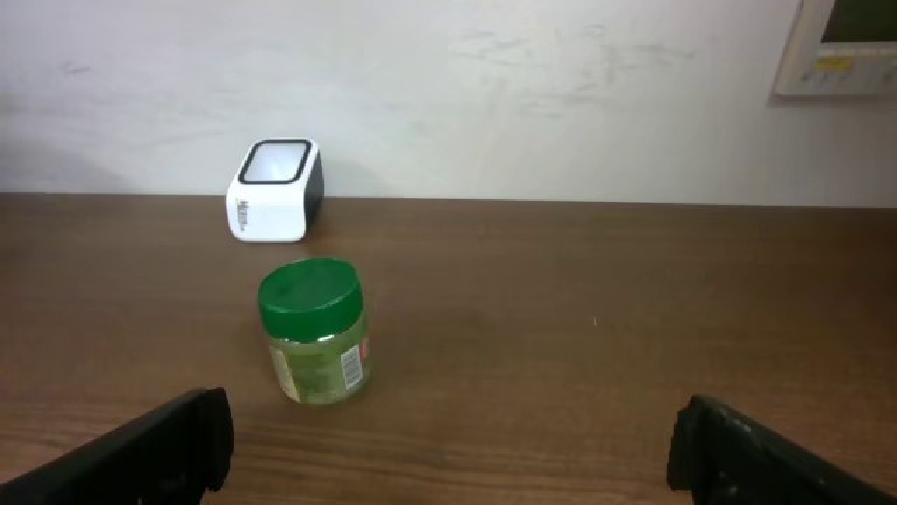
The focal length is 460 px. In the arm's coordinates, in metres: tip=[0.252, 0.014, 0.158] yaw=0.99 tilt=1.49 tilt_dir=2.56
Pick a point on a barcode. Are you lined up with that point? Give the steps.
Barcode: pixel (351, 358)
Going straight down, the gripper lands: below the image
Gap right in the image ≈ -0.067 m
Gap up in the image ≈ 0.164 m
Image right, in the arm's axes = (cos(yaw), sin(yaw)) = (cos(0.99), sin(0.99)) = (0.549, 0.836)
Image up, in the arm's axes = (-sin(yaw), cos(yaw)) = (-0.836, 0.549)
Move = gap right × image right + gap up × image up = -0.067 × (0.549, 0.836) + 0.164 × (-0.836, 0.549) = (-0.174, 0.034) m
Goal = tip + move = (0.252, 0.014) + (-0.174, 0.034) = (0.078, 0.048) m
Length of the move = √((-0.174)² + 0.034²) = 0.177 m
Lined up (within 0.02 m)? 0.177 ≥ 0.02, so no
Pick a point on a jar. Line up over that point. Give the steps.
Jar: pixel (310, 292)
Going straight down, the gripper lands: below the image
Gap right in the image ≈ -0.089 m
Gap up in the image ≈ 0.174 m
Image right, in the arm's axes = (cos(yaw), sin(yaw)) = (cos(0.99), sin(0.99)) = (0.549, 0.836)
Image up, in the arm's axes = (-sin(yaw), cos(yaw)) = (-0.836, 0.549)
Move = gap right × image right + gap up × image up = -0.089 × (0.549, 0.836) + 0.174 × (-0.836, 0.549) = (-0.194, 0.021) m
Goal = tip + move = (0.252, 0.014) + (-0.194, 0.021) = (0.058, 0.035) m
Length of the move = √((-0.194)² + 0.021²) = 0.195 m
Lined up before the move (within 0.02 m)? 0.195 ≥ 0.02, so no
